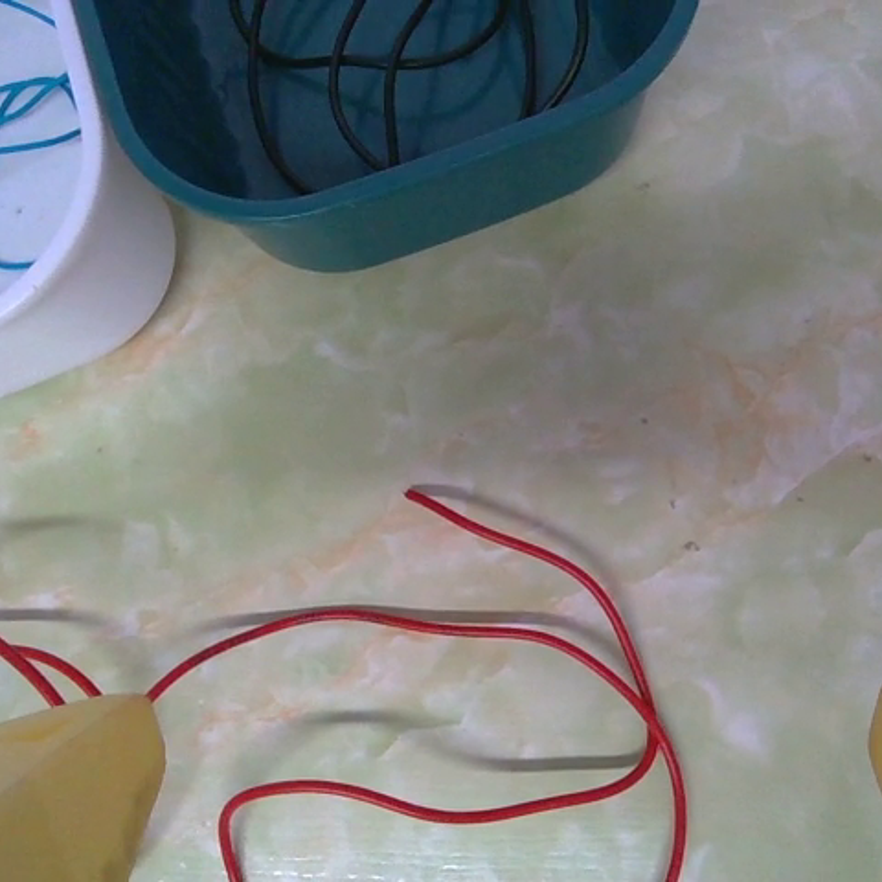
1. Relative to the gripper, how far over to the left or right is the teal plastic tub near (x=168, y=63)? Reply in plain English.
Just about 11.2 cm left.
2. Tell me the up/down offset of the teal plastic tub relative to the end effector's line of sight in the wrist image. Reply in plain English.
Move 8.8 cm up.
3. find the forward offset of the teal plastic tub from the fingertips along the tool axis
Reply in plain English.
Close to 19.6 cm.
